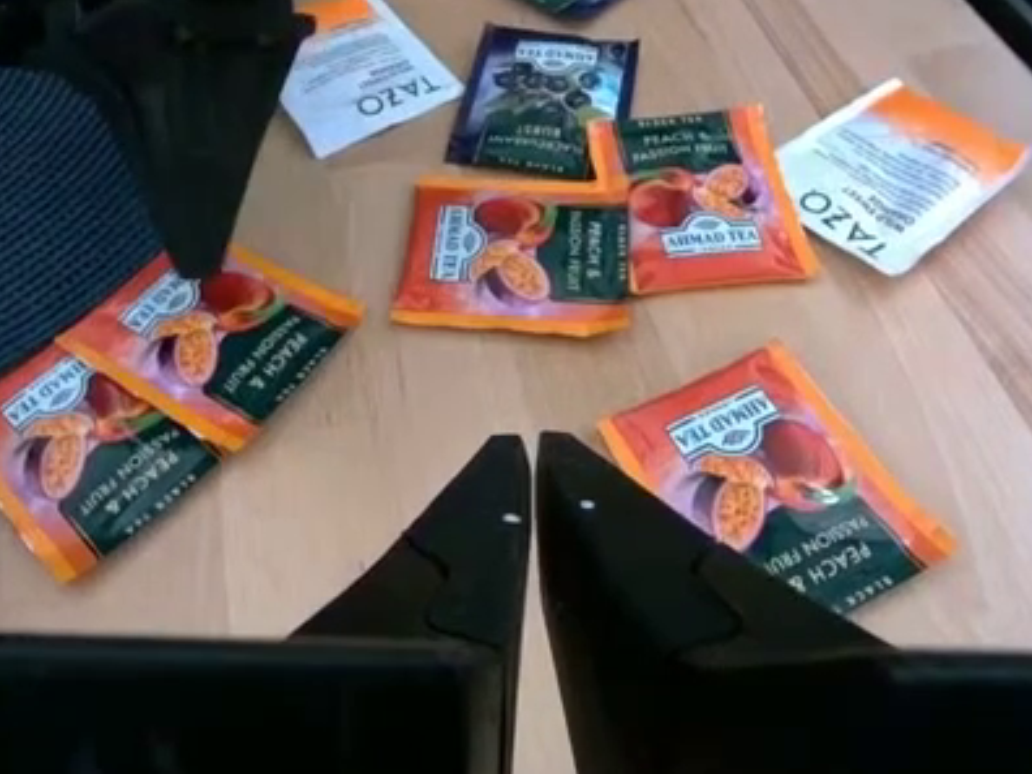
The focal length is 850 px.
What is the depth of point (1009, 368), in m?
0.25
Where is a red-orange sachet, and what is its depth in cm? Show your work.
Position in the image: (772, 465)
Opposite edges: (684, 387), (870, 598)
Apparent size = √((870 - 684)² + (598 - 387)²) = 281 px
Actual size ≈ 7.3 cm
Distance from the camera = focal length × actual size / apparent size = 850 × 7.3 / 281 = 22.1 cm
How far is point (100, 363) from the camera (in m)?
0.27
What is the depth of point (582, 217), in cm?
29.2
